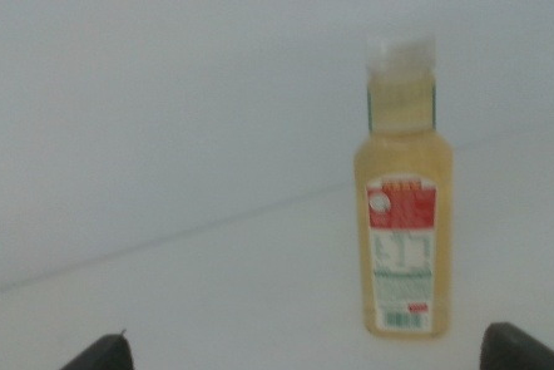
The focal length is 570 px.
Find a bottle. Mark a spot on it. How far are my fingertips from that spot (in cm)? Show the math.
Where the fingertips would meet: pixel (312, 364), depth ~ 11.9 cm
Bottle: pixel (404, 157), depth ~ 34.0 cm
Ahead = object depth - fingertip depth = 34.0 - 11.9 = 22.1 cm
Right of the fingertips ~ 6.2 cm
Down from the fingertips ~ -7.1 cm
Straight-line distance = sqrt(ahead**2 + right**2 + down**2) = sqrt(22.1**2 + 6.2**2 + (-7.1)**2) = 24.0 cm
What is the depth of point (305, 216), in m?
0.601
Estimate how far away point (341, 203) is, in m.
0.615
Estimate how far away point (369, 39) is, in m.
0.610
